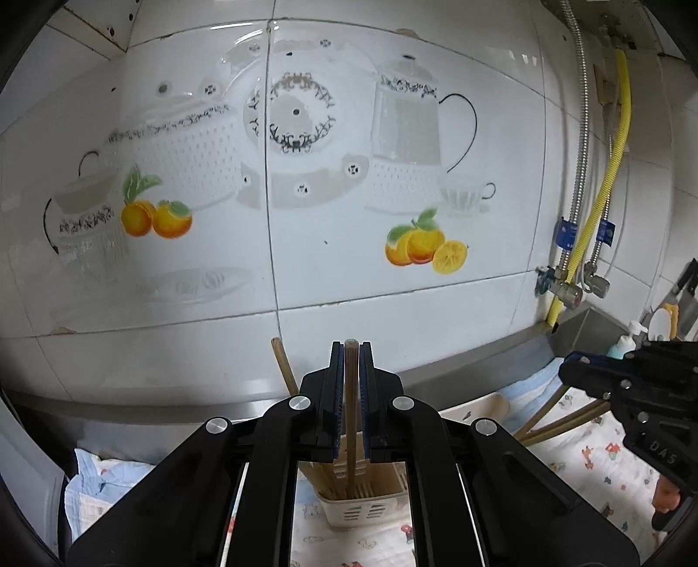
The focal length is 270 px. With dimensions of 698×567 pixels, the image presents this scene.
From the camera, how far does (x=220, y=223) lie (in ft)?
0.606

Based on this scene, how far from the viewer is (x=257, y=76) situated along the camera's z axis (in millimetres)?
145

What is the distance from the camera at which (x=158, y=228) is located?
167 millimetres

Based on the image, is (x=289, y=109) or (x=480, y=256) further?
(x=480, y=256)

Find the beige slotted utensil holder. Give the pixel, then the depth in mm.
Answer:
(366, 505), 158 mm

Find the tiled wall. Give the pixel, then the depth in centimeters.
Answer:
(305, 244), 21.5 centimeters

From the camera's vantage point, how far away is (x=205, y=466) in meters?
0.049

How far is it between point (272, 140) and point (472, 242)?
221 millimetres

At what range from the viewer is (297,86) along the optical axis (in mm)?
158

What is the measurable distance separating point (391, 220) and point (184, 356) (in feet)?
0.767

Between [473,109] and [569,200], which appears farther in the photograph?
[569,200]

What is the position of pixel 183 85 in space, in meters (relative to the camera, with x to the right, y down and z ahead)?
(-0.125, -0.145, 0.128)

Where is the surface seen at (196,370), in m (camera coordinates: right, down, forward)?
(-0.157, 0.090, 0.228)

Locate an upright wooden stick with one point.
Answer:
(350,392)

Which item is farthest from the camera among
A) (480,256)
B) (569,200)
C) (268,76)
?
(569,200)

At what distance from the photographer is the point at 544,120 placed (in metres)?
0.234

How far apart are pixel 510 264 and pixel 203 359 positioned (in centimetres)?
37.3

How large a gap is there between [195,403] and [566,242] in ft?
1.708

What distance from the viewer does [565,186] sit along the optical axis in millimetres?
290

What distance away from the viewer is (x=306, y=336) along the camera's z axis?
252 mm
